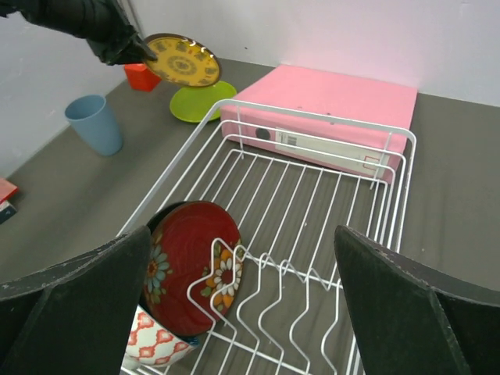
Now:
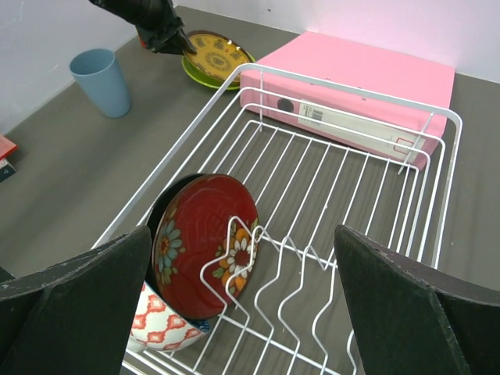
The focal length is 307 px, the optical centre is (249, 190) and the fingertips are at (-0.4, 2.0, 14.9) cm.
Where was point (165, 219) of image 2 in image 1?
[151, 244]
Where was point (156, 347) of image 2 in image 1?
[148, 362]
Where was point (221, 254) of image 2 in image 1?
[207, 274]
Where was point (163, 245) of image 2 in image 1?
[151, 268]
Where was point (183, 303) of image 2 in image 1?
[173, 321]
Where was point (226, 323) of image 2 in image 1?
[215, 339]
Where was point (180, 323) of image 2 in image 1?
[168, 337]
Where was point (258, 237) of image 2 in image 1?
[242, 256]
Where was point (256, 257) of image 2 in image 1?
[242, 275]
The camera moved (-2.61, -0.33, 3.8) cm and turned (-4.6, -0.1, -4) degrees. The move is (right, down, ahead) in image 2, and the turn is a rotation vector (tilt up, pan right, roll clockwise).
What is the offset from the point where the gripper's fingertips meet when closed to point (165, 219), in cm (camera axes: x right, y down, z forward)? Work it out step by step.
Same point in image 1: (151, 244)
Lens distortion: small
With the camera's turn undone = (151, 244) rotated by (4.6, 0.1, 4) degrees = (150, 212)
Shift in x = 150 − 165 = -15 px
Pixels from centre = 150 − 249 = -99 px
Depth = (focal length × move right − pixels from centre × move ahead) ÷ shift = (307 × (-2.61) − (-99) × 3.8) ÷ (-15) = (-801.27 − (-376.2)) ÷ (-15) = -425.07 ÷ (-15) = 28.3 cm
Right of the camera = (x − centre x) × depth ÷ focal length = (165 − 249) × 28.3 ÷ 307 = -7.7 cm
Down from the camera = (y − centre y) × depth ÷ focal length = (219 − 190) × 28.3 ÷ 307 = 2.7 cm
From the fingertips = (right, down, depth) − fingertips = (-7.7, 2.7, 28.3) − (-0.4, 2.0, 14.9) = (-7.3, 0.7, 13.4) cm
Between the fingers? no
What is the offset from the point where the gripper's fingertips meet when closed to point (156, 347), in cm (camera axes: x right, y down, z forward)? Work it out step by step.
Same point in image 1: (148, 362)
Lens distortion: small
With the camera's turn undone = (148, 362) rotated by (4.6, 0.1, 4) degrees = (142, 324)
Shift in y = 324 − 347 = -23 px
Pixels from centre = 324 − 190 = 134 px
Depth = (focal length × move down − pixels from centre × move ahead) ÷ shift = (307 × (-0.33) − 134 × 3.8) ÷ (-23) = (-101.31 − 509.2) ÷ (-23) = -610.51 ÷ (-23) = 26.5 cm
Right of the camera ≈ -8.1 cm
Down from the camera ≈ 13.7 cm
From the fingertips = (right, down, depth) − fingertips = (-8.1, 13.7, 26.5) − (-0.4, 2.0, 14.9) = (-7.7, 11.7, 11.6) cm
Between the fingers? no
